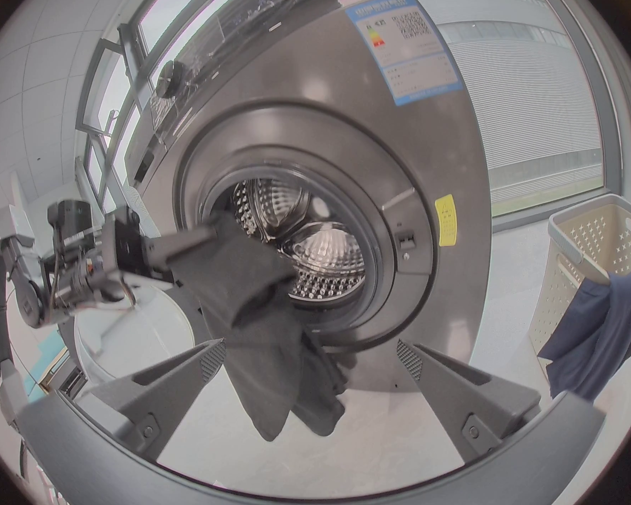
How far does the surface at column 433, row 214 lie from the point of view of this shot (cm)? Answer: 16.9
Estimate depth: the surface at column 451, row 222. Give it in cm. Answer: 16.6
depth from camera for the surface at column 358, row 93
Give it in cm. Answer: 13.1
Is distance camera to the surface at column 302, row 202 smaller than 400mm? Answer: no
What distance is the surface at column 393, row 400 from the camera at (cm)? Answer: 40.3
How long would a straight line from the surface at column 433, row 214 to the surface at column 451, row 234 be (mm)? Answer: 31
